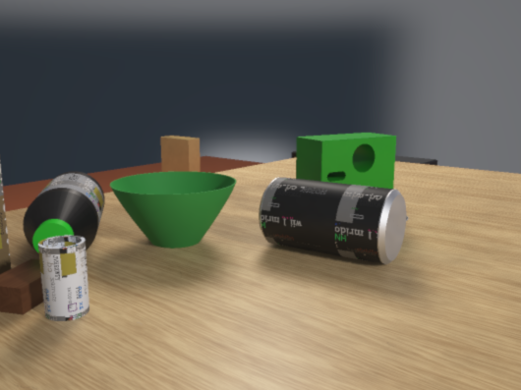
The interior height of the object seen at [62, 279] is 4.5 centimetres.
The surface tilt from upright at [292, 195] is 45 deg.
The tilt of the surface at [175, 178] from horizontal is 65 deg.
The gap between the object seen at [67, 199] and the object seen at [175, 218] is 1.9 centimetres.
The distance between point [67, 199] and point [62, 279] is 12.8 centimetres.
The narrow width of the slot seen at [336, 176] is 1.0 centimetres.
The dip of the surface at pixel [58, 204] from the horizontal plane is 32 deg.
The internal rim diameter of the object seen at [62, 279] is 2.6 centimetres.
